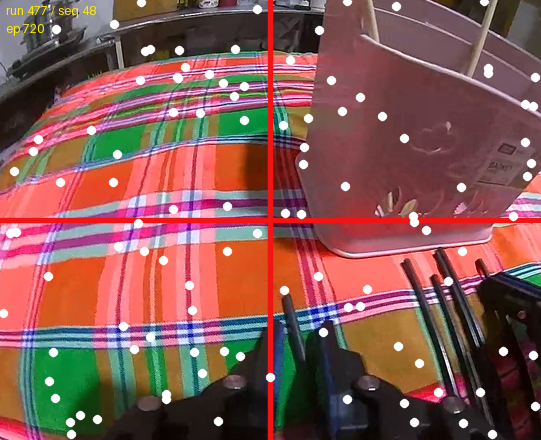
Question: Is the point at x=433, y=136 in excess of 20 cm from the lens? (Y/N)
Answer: N.

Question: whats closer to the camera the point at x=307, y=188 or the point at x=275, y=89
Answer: The point at x=307, y=188.

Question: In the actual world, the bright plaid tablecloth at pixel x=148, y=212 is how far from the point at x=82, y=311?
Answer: 7.0 cm.

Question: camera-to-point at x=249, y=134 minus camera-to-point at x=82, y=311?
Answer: 9.5 cm.

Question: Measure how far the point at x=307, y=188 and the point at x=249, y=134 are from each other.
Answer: 7.0 cm.

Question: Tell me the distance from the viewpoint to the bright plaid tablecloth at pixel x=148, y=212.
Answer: 15.9 cm.

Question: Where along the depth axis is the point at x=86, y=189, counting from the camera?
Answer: 17.1 cm.

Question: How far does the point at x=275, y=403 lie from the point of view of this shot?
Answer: 7.0 cm.

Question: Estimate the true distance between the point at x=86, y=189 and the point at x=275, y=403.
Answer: 18.7 cm.

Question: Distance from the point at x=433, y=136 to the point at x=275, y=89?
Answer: 20.1 cm.

